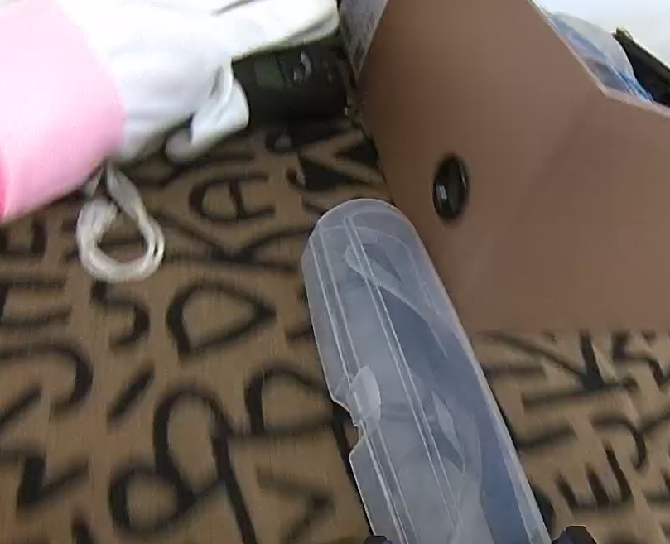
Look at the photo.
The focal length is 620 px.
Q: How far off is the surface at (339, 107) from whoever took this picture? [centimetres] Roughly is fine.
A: 31 centimetres.
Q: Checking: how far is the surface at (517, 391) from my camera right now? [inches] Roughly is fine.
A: 9 inches.
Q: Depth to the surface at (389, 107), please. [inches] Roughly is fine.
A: 11 inches.
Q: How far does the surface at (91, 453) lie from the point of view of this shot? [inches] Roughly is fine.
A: 6 inches.
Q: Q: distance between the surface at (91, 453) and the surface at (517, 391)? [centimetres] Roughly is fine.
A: 15 centimetres.
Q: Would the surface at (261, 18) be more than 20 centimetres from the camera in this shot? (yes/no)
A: Yes.
